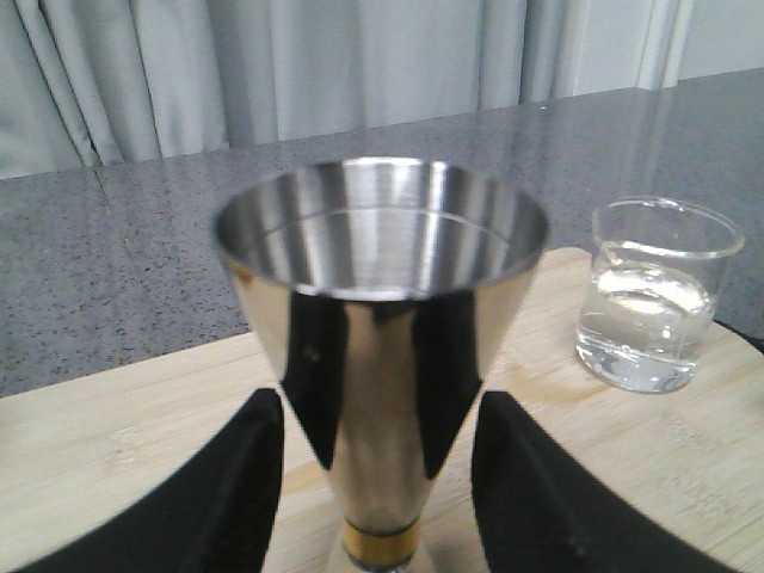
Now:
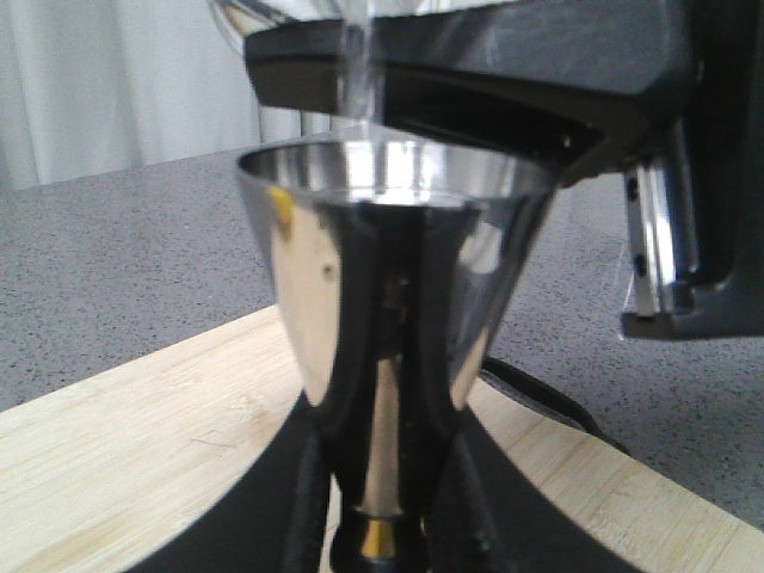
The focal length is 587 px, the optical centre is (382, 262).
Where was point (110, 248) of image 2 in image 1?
hidden
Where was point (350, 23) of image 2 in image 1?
out of view
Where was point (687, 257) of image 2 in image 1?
out of view
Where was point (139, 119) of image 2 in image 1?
[366, 82]
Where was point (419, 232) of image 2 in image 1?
moved
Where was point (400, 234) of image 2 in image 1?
moved
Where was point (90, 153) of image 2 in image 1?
[322, 113]
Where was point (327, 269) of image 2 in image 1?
moved
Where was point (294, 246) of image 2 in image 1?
moved
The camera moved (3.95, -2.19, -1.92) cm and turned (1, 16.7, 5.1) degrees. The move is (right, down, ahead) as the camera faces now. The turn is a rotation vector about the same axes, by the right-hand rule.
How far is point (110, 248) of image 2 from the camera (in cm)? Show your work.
In image 1: hidden, so can't triangulate
Depth by eye ≈ 43.2 cm
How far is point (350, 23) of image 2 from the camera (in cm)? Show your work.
In image 1: out of view, so can't triangulate
Depth by eye ≈ 10.4 cm
